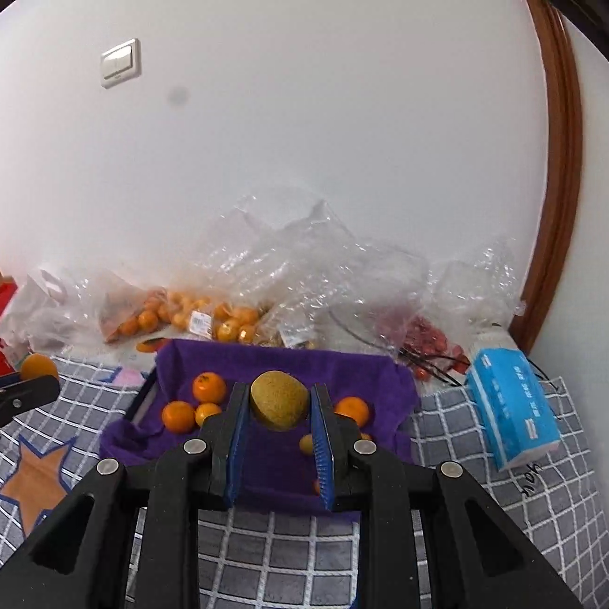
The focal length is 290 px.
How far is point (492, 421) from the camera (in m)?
0.265
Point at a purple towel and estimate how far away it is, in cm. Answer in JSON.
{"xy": [278, 476], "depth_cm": 27.7}
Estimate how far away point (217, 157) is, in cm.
40.9
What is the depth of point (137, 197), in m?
0.461
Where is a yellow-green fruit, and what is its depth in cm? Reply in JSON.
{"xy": [278, 396], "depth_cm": 10.9}
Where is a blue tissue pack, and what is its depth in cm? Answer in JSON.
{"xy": [515, 413], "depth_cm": 23.2}
